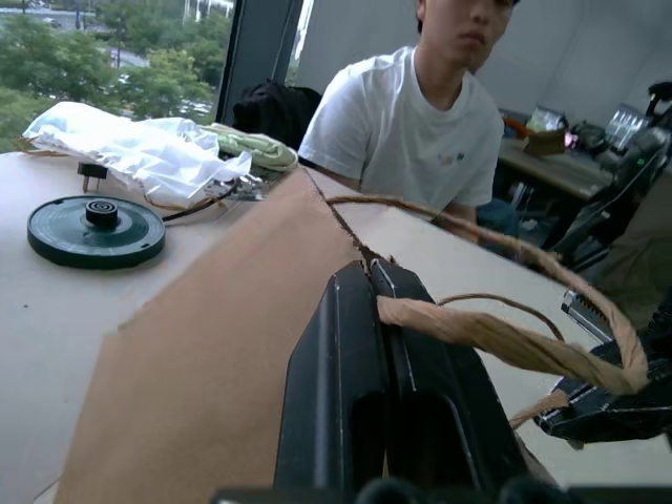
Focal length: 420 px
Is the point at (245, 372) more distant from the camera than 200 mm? nope
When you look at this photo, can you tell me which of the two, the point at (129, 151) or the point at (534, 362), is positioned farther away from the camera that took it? the point at (129, 151)
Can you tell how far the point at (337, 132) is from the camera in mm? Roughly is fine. 899 mm
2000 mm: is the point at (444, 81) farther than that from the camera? nope
